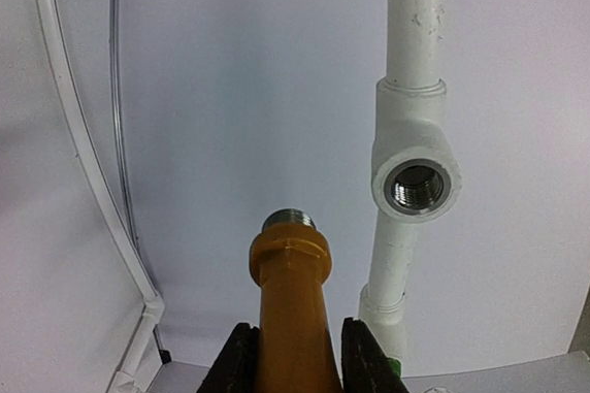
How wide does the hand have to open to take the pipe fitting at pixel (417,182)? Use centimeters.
Approx. 3.5 cm
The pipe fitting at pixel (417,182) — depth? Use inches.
Approx. 5.9 in
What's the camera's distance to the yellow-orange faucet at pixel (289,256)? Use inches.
Approx. 4.1 in
